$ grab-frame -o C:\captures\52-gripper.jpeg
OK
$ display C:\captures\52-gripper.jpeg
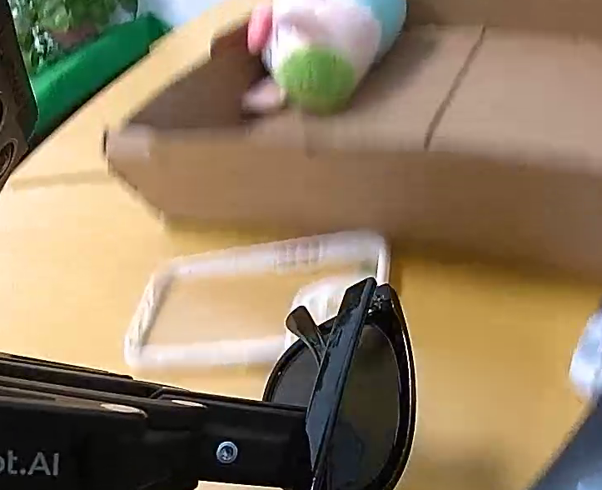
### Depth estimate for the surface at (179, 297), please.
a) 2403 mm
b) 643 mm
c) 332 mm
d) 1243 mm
c)

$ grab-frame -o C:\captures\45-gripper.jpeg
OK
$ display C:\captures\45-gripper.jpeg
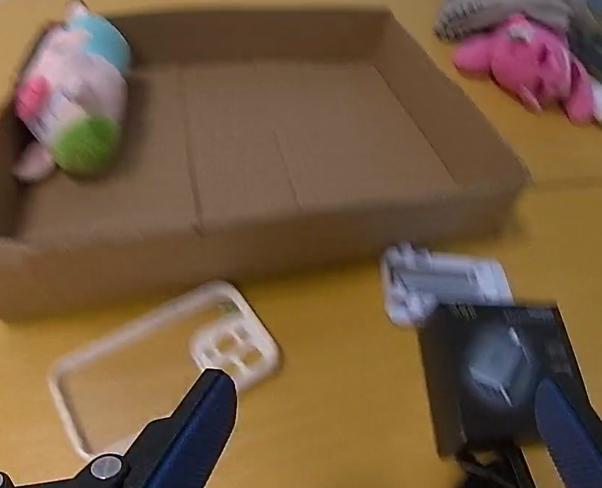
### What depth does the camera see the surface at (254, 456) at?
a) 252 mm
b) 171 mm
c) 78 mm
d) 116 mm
a)

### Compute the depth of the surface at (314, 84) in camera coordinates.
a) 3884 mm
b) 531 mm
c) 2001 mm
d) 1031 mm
b)

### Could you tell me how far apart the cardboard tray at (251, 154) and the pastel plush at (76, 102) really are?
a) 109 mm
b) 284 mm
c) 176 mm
c)

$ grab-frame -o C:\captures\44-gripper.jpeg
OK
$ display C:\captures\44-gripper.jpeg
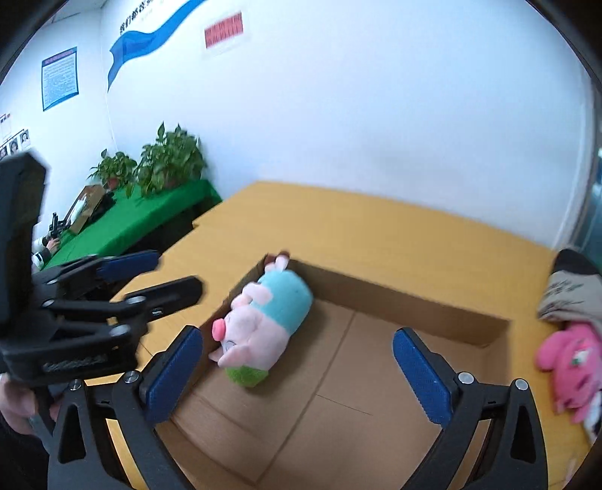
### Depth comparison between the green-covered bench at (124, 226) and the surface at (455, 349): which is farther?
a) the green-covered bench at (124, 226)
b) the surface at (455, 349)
a)

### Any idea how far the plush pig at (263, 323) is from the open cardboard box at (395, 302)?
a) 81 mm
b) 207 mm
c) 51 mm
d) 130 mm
b)

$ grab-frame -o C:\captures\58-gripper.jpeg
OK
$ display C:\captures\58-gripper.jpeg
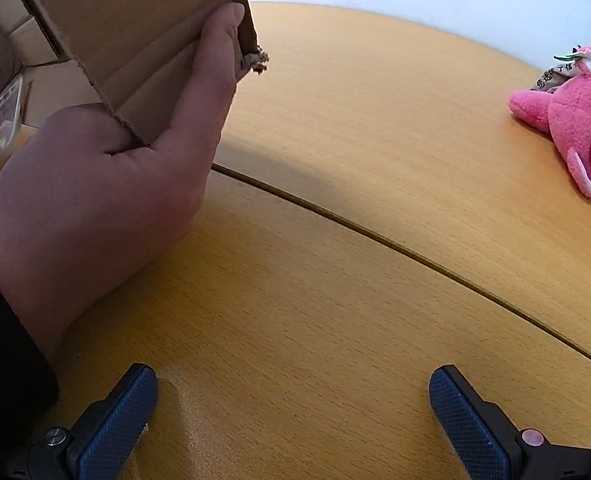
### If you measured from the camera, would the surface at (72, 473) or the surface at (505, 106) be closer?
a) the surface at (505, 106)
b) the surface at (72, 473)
b)

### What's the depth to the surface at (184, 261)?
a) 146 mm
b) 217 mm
a)

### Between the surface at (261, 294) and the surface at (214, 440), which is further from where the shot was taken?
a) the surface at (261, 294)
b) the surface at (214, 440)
a)

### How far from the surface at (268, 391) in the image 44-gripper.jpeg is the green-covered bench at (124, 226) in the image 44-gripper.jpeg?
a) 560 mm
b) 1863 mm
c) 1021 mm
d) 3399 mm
c)

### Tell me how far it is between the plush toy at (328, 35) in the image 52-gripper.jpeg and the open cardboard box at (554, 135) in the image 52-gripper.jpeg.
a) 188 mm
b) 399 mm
a)

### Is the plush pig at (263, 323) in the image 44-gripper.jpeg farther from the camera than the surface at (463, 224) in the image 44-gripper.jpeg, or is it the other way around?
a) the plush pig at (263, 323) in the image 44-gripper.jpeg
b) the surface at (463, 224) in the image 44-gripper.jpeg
b)

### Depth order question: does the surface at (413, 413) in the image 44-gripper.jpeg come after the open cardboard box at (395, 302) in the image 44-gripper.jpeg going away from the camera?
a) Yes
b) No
b)

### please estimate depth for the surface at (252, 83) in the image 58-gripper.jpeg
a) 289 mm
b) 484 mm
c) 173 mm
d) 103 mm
a)

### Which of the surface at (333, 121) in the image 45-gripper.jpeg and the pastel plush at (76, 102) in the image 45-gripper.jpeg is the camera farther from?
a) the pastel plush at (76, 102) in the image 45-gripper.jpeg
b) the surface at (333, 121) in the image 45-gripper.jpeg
b)

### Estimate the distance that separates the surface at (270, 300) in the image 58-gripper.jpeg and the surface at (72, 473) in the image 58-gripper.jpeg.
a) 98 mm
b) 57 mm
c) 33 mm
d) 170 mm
a)

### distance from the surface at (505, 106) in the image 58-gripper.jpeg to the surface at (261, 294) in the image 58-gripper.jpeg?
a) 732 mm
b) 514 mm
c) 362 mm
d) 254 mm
c)

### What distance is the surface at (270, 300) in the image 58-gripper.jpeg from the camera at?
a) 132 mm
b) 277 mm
a)

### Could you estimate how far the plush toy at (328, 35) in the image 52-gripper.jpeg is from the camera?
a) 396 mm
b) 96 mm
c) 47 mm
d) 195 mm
a)

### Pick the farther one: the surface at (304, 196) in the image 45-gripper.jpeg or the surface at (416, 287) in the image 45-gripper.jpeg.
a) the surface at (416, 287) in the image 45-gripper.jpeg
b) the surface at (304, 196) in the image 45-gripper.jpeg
b)

